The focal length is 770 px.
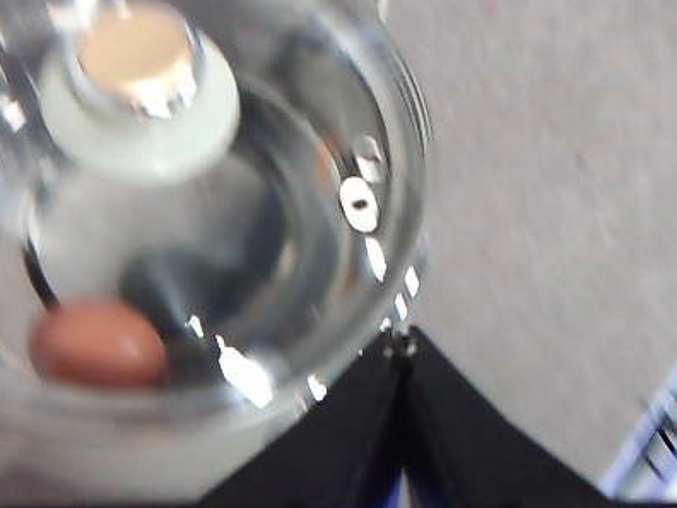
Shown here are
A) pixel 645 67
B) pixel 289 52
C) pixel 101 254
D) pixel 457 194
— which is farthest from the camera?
pixel 645 67

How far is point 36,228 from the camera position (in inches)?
16.22

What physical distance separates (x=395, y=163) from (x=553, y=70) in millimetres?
245

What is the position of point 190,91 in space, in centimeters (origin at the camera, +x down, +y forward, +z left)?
(-5.9, 28.1, 5.3)

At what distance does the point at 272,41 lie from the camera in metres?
0.398

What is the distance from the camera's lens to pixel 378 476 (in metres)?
0.104

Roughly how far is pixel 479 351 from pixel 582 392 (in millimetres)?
66

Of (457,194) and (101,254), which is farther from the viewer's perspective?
(457,194)

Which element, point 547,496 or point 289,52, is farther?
point 289,52

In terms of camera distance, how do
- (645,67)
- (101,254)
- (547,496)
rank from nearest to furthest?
(547,496) < (101,254) < (645,67)

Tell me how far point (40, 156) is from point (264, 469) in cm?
35.9

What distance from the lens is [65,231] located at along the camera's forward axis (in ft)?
1.389

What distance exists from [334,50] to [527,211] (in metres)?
0.189

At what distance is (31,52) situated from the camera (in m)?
0.374

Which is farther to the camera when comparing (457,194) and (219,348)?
(457,194)

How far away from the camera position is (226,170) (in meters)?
0.454

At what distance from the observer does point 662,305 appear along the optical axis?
0.485 metres

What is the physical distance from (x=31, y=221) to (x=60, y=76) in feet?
0.460

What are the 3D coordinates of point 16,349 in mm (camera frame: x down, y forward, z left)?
(42, 366, 143)

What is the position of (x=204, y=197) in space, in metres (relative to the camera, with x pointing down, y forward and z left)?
(-0.032, 0.448, 0.076)

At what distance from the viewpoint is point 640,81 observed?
21.64 inches

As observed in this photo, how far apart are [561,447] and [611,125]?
0.228 metres

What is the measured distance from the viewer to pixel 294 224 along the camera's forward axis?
0.439 metres
